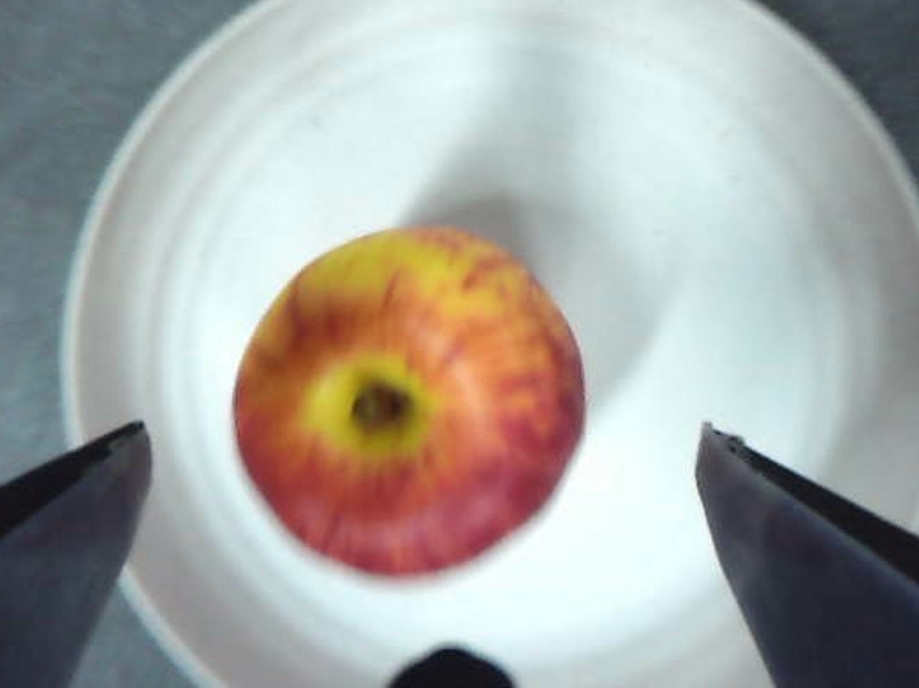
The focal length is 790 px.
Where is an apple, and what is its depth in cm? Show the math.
Location: (411, 398)
Endpoints: (262, 496), (552, 303)
Span in pixels = sqrt((552 - 262)^2 + (496 - 303)^2) = 348 px
Real span ≈ 6.6 cm
Distance = focal length * real span / span in pixels = 790 * 6.6 / 348 = 15.0 cm
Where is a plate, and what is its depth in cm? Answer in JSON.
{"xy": [566, 95], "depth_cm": 19.9}
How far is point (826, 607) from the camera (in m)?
0.099
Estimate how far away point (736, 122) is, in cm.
18.8
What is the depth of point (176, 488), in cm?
20.5
